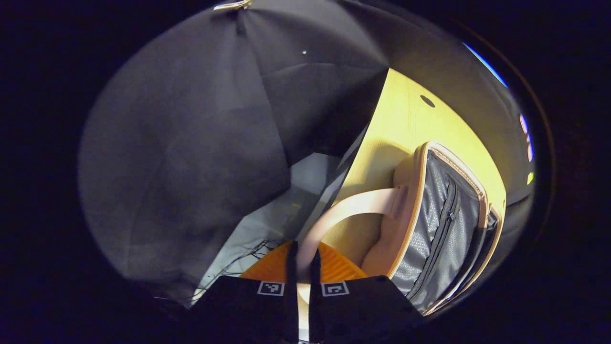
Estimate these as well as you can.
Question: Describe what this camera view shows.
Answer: A gripper with two fingers is at the bottom of a round, wide-angle view, with a pale pink strap between its fingers. The strap belongs to a dark bag with pink trim, which lies on a yellowish surface on the right. A large dark panel or sheet fills much of the left side.

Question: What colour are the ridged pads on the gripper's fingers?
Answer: Orange

Question: Depth check: is the spot at x=322, y=264 in front of the pink carry handle seen at x=343, y=210 from the camera's point of view?
Answer: yes

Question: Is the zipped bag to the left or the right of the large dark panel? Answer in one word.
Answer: Right

